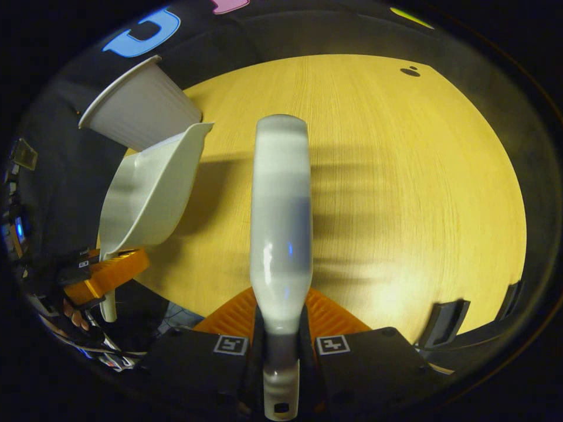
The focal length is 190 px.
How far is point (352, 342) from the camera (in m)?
0.06
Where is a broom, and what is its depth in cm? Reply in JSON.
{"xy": [281, 211], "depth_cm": 10.1}
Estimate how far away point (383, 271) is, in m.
0.18
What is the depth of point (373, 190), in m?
0.21
